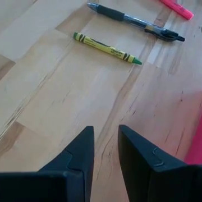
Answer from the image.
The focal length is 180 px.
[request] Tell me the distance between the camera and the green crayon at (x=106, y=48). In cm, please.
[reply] 22.6 centimeters
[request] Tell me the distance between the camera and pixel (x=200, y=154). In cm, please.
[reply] 18.4 centimeters
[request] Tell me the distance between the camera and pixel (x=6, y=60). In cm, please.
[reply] 20.4 centimeters
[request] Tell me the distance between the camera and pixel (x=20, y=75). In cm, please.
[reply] 19.9 centimeters
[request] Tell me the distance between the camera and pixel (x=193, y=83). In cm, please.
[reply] 23.2 centimeters
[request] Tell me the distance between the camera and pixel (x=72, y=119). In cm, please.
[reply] 18.7 centimeters
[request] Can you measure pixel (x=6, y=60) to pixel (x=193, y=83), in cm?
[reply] 22.6 centimeters
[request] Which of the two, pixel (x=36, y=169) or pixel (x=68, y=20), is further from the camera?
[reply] pixel (x=68, y=20)
